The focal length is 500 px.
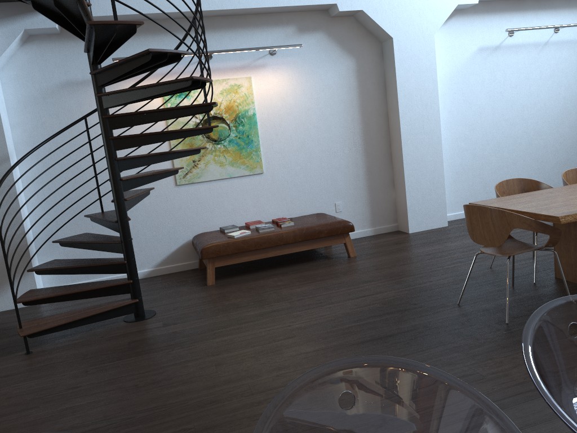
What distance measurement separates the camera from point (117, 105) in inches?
169

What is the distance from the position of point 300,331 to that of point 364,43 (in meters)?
4.24

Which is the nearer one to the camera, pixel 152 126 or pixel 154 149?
pixel 154 149

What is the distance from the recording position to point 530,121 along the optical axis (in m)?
7.44

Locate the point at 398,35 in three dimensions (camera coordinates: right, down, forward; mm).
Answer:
(1392, -2300, 6345)

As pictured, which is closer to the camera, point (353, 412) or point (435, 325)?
point (353, 412)

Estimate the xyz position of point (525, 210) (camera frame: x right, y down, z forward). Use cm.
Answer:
(174, -4, 366)

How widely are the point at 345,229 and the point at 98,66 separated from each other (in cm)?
309

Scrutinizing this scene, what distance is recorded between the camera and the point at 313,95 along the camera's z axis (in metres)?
6.44

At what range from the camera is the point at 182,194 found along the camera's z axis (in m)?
6.12

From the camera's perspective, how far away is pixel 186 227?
6.18m

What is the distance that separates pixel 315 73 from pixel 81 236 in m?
3.45

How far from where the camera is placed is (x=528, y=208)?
3.73 meters

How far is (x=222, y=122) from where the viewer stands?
20.1 feet

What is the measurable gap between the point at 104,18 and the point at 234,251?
2.92 m

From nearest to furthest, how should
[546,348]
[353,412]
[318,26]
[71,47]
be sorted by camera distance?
[353,412], [546,348], [71,47], [318,26]

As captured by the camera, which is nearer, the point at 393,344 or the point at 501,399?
the point at 501,399

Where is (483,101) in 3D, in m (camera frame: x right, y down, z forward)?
(2.80, -1.65, 7.16)

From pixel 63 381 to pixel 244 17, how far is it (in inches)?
178

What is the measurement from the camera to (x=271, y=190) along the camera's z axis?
643 cm

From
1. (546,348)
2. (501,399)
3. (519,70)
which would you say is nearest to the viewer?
(546,348)

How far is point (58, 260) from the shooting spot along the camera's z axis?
495 centimetres

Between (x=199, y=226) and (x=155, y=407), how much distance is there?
11.2 feet
